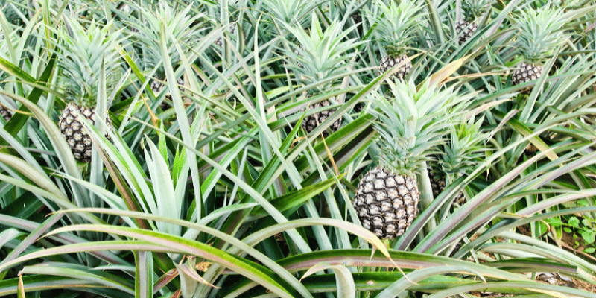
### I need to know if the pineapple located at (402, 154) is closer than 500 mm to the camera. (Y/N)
N

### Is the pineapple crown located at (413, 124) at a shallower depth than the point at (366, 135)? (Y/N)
Y

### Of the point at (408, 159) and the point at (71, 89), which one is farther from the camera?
point at (71, 89)

